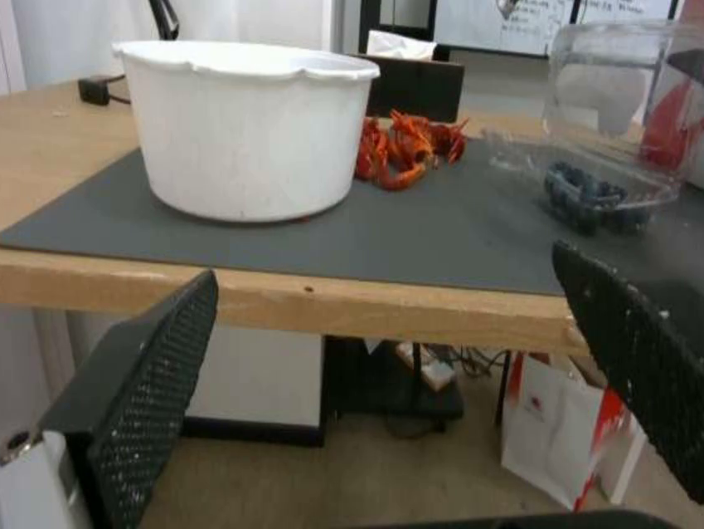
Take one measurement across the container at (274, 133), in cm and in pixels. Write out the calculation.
Physical size ≈ 17.7 cm
Opposite edges: (138, 127), (358, 138)
Size in pixels = √((358 - 138)² + (138 - 127)²) = 220 px
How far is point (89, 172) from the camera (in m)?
0.40
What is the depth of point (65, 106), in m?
0.60
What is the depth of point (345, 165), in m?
0.35
